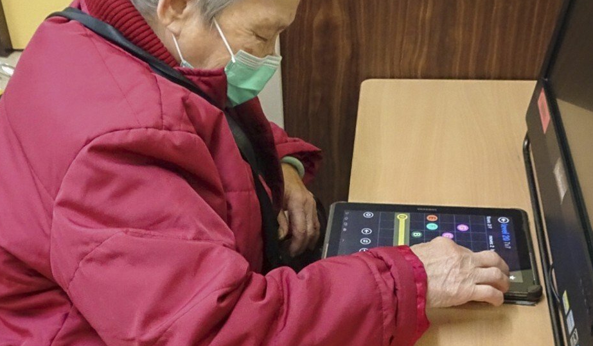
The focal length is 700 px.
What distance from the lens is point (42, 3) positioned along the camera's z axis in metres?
2.81

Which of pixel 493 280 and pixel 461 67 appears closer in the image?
pixel 493 280

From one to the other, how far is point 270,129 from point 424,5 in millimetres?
488

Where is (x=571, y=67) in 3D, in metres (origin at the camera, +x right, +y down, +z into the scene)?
(0.39, -0.15, 0.98)

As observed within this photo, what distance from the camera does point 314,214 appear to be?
4.22ft

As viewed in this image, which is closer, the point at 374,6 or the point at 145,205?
the point at 145,205

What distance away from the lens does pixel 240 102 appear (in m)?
1.09

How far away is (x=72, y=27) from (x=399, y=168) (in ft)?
1.89

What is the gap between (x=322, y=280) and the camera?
0.79m

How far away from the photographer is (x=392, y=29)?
4.80 ft

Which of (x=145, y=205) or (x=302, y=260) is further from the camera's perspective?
(x=302, y=260)

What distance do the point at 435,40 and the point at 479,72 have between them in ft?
0.40

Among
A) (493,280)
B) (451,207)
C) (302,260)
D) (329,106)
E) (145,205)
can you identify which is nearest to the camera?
(145,205)

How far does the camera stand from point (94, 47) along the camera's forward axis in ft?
2.73

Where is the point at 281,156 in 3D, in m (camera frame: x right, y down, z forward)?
(-0.03, -0.03, 1.30)

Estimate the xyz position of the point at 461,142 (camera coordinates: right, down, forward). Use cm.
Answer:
(30, -6, 126)

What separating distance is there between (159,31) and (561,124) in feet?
1.90

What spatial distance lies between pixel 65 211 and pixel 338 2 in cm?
89

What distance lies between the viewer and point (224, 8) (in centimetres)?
92

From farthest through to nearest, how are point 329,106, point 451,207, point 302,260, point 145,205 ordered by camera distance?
1. point 329,106
2. point 302,260
3. point 451,207
4. point 145,205

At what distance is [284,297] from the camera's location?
30.5 inches

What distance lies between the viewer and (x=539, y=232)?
101 centimetres

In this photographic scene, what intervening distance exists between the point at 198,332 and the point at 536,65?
1.06 metres
